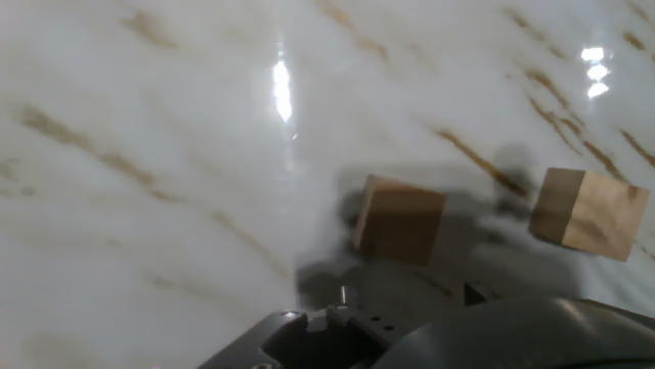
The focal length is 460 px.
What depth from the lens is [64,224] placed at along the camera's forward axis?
1.109 feet

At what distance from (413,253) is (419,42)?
15.5 cm

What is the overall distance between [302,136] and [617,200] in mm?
219

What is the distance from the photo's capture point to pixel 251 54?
13.22 inches

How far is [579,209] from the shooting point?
30.7cm

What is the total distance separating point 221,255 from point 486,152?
21.4cm

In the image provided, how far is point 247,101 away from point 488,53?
0.182 m

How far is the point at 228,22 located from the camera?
0.333 metres

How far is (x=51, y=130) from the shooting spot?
0.333 m

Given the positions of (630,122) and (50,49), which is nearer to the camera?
(50,49)

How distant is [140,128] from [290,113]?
4.26 inches

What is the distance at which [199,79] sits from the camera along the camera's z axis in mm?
335

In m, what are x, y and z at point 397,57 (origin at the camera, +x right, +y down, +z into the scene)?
(0.047, -0.095, 0.342)

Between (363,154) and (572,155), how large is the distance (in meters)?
0.159

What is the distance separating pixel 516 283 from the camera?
35.9cm

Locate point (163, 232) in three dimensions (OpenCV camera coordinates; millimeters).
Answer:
(-126, 34, 342)

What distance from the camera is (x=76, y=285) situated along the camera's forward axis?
34.2 centimetres

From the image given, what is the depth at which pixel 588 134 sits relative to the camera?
35.3cm

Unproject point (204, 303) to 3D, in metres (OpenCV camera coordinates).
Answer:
(-0.097, 0.088, 0.347)
